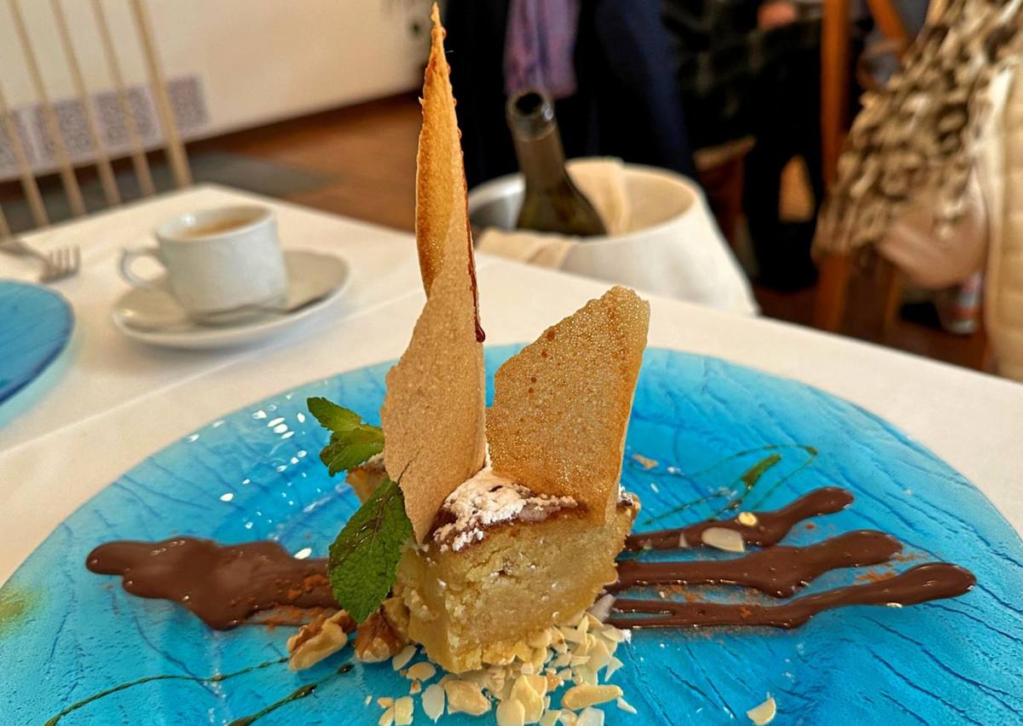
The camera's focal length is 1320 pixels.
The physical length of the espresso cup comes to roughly 9.3 centimetres.
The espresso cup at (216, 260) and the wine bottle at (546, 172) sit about 23.9 centimetres from each other.
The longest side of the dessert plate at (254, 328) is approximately 14.0 centimetres.
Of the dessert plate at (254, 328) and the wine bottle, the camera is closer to the dessert plate.
